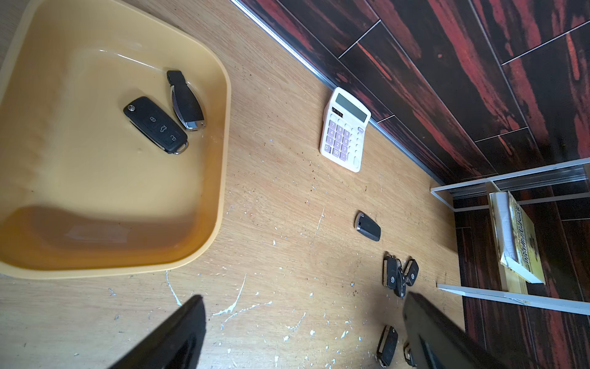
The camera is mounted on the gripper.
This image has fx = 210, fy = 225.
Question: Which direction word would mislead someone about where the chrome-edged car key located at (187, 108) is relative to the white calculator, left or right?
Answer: right

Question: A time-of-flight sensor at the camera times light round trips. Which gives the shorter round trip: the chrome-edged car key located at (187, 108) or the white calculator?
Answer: the chrome-edged car key

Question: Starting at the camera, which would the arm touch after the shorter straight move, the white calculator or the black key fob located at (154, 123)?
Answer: the black key fob

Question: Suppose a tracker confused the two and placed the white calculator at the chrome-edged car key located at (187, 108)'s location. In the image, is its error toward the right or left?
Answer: left

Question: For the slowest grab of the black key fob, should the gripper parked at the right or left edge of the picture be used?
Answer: right

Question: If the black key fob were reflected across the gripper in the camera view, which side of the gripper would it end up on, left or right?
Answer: right

